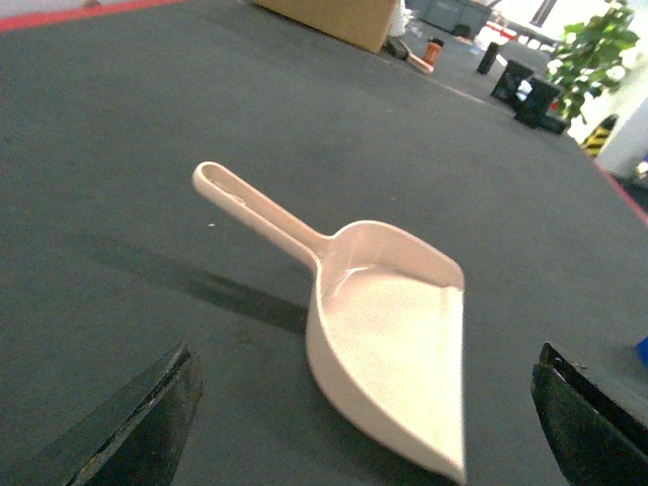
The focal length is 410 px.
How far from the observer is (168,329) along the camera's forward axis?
321 millimetres

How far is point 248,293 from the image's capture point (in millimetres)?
377

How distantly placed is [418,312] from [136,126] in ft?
1.476

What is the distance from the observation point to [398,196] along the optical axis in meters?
0.637

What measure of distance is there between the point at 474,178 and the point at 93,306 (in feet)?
2.269

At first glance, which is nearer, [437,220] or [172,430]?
[172,430]

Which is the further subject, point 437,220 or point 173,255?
point 437,220

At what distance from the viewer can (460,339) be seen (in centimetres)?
40.6

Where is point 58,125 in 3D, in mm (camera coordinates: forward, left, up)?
(499, 339, 156)

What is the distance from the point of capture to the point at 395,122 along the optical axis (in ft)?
3.056

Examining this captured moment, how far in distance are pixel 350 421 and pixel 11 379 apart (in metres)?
0.229

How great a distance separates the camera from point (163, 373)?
8.6 centimetres

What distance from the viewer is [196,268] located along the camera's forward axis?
37.9 cm

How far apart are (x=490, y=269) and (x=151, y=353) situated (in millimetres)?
422

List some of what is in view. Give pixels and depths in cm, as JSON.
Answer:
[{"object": "tray", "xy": [390, 335], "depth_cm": 39.1}]

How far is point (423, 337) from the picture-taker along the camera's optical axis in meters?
0.401

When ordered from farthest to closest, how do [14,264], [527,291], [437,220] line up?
[437,220]
[527,291]
[14,264]

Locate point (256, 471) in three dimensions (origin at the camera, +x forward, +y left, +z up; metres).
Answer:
(0.262, 0.050, -0.143)
